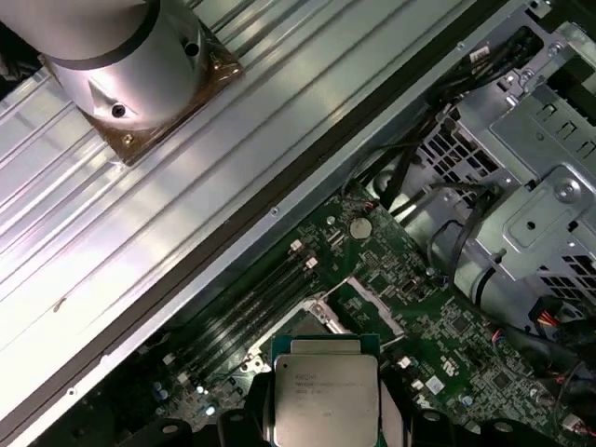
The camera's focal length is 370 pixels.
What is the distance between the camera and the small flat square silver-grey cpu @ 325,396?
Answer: 15.0 cm
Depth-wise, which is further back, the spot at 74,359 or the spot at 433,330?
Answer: the spot at 433,330
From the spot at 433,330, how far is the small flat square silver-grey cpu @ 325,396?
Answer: 21.0 cm
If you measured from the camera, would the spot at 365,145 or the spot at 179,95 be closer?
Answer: the spot at 365,145
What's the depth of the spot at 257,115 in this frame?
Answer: 38.8 cm
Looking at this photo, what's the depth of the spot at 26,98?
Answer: 39.8 cm
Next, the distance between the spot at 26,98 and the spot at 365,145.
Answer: 39.8 cm
